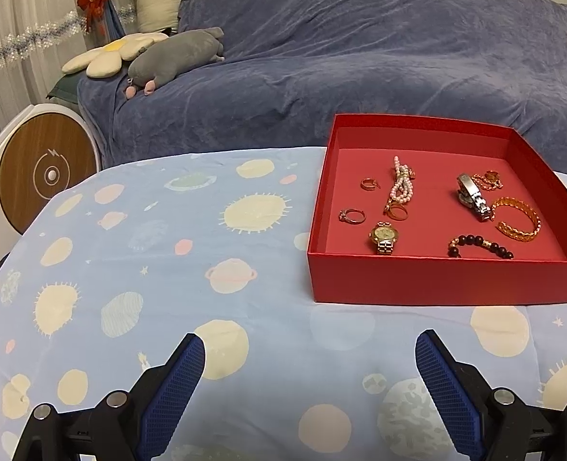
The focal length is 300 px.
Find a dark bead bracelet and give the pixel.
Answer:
[482, 243]

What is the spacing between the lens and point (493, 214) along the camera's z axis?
0.773 feet

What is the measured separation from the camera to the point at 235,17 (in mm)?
1149

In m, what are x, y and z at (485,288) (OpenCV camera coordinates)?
(0.132, 0.036, 0.162)

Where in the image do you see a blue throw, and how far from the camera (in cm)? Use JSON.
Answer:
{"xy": [358, 55], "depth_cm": 86.6}

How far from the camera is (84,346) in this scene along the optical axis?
20.0 centimetres

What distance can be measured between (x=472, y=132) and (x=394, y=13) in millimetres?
928

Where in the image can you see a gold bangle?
(519,219)

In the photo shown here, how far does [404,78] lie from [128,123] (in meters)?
0.921

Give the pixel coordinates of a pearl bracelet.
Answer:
(401, 183)

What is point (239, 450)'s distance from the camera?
5.23 inches

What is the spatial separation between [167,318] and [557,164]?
100.3cm

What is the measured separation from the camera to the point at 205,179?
36.5 centimetres

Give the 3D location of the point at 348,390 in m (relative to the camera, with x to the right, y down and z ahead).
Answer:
(0.036, 0.092, 0.152)

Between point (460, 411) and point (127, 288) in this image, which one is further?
point (127, 288)

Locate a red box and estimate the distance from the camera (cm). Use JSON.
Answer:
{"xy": [454, 281], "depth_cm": 16.3}

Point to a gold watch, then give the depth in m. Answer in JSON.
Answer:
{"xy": [384, 237], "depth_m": 0.222}

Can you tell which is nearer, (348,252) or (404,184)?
(348,252)

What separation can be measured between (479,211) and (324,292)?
171 millimetres

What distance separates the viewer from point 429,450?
113 millimetres

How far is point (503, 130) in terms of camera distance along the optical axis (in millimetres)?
290

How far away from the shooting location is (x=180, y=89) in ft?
2.908

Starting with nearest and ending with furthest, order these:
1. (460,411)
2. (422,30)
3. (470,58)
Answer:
(460,411) → (470,58) → (422,30)
